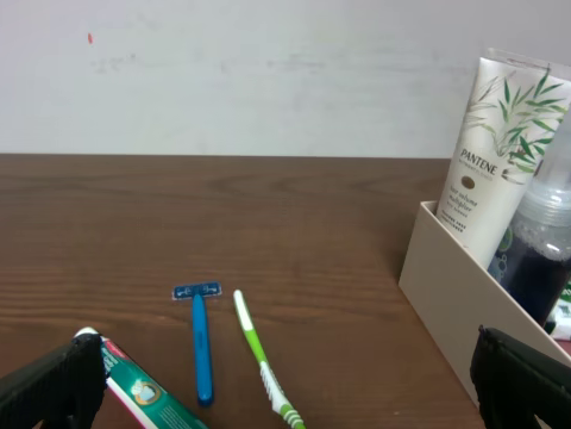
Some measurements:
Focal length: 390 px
1. if the hand moves 6.8 cm straight ahead, does it still fall short of the toothbrush at (282, 406)
Yes
2. if the hand moves 30 cm straight ahead, does it still fall short of the box at (459, 299)
No
3. if the hand moves 40 cm straight ahead, does it still fall short of the tube at (525, 87)
No
4. Does the box at (459, 299) sit on the left-hand side of the gripper in this picture?
No
5. Horizontally speaking, is the tube at (525, 87) right of the tool tip?
Yes
6. For alignment with the toothbrush at (282, 406), how should the TCP move across and up or down in its own frame? Use cm.
Right by 0.1 cm and down by 14.7 cm
